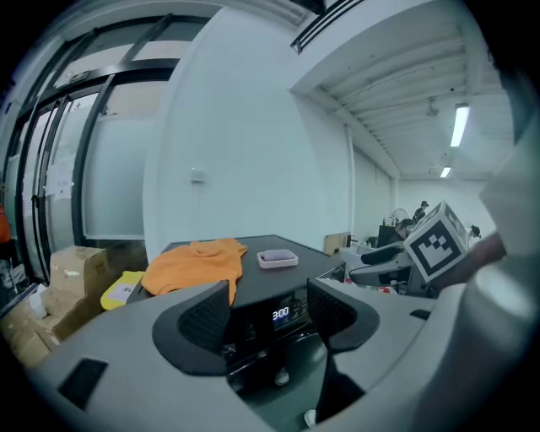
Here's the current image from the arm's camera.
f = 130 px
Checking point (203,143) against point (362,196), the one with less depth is point (203,143).
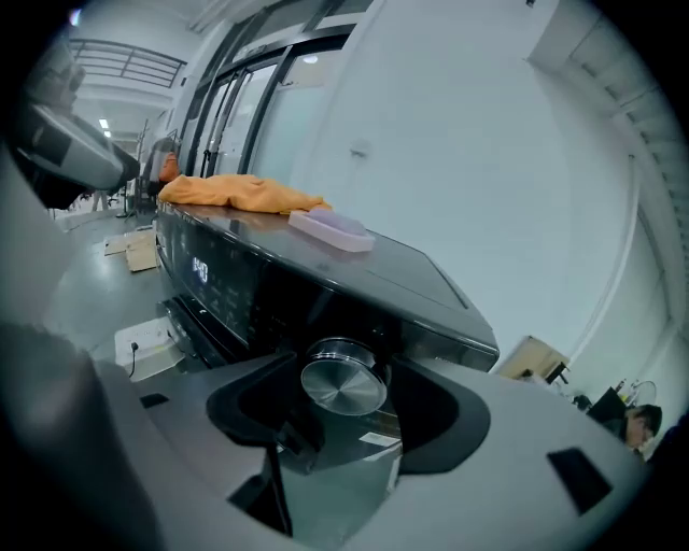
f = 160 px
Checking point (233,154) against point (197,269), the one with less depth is point (197,269).
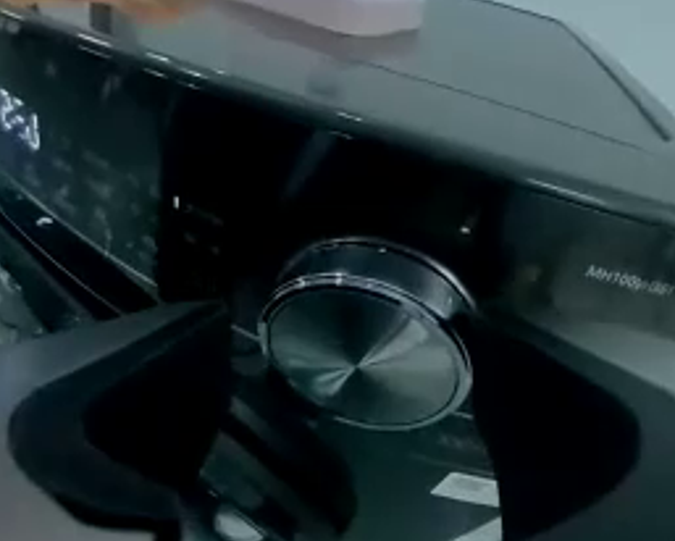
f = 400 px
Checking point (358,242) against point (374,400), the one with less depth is point (358,242).
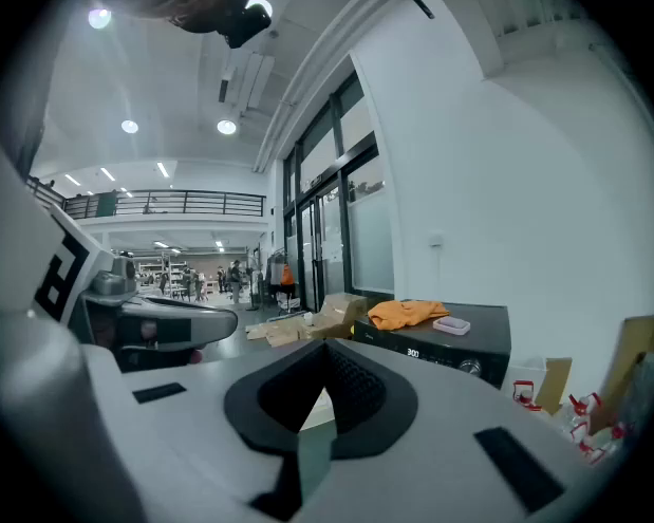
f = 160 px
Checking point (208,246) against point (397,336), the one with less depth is point (397,336).
